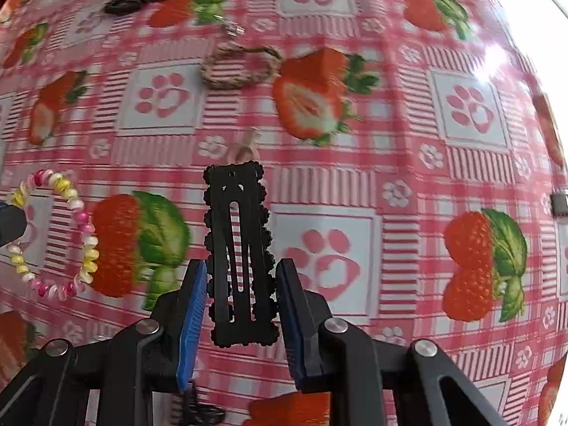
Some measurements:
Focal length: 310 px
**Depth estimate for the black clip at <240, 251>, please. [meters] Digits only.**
0.13

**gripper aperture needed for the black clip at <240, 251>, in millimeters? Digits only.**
26

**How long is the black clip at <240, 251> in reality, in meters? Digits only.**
0.08

